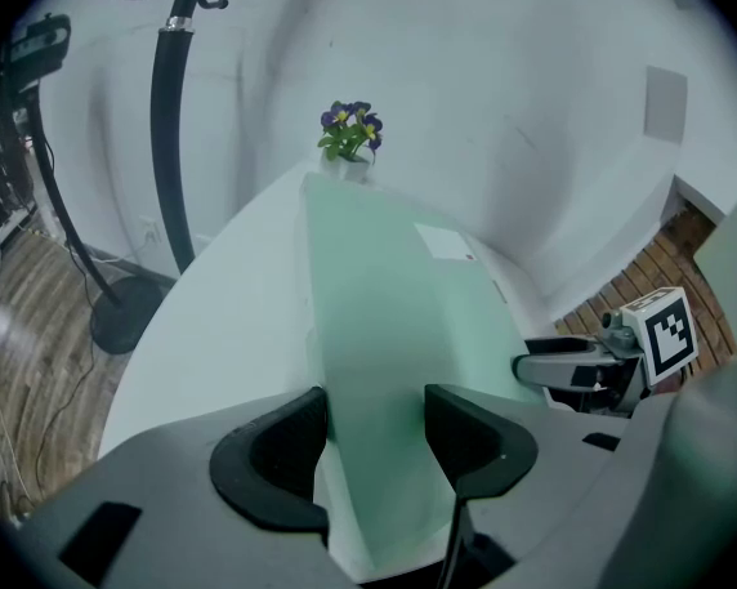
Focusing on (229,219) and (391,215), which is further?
(229,219)

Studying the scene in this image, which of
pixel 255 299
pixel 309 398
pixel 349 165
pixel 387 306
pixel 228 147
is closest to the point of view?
pixel 309 398

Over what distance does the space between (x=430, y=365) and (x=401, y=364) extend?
2.0 centimetres

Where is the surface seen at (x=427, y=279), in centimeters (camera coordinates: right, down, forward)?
(4.4, -1.2, 14.1)

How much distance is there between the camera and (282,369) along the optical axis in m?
0.14

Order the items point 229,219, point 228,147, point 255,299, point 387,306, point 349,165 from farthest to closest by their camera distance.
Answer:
point 229,219 > point 228,147 > point 349,165 > point 255,299 > point 387,306

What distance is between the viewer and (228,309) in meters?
0.14

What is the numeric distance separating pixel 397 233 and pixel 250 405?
146 millimetres

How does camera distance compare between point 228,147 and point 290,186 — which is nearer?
point 290,186

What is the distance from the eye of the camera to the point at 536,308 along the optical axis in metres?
0.44

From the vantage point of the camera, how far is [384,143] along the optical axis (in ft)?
1.19

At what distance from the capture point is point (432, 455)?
3.43 inches

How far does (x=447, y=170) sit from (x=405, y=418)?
503 millimetres

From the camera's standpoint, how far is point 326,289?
0.364 ft

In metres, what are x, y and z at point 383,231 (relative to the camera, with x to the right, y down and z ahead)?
(0.012, -0.050, 0.148)

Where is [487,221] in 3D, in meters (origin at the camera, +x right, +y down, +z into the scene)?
(0.341, -0.211, 0.487)

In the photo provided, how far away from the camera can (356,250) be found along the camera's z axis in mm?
130

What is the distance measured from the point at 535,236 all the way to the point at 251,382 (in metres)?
0.78

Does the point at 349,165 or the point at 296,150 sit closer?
the point at 349,165

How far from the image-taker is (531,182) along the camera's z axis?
38.5 centimetres

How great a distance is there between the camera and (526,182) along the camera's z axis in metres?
0.39

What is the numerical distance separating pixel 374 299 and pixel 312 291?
0.04 metres

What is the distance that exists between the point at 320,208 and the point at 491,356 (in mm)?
173
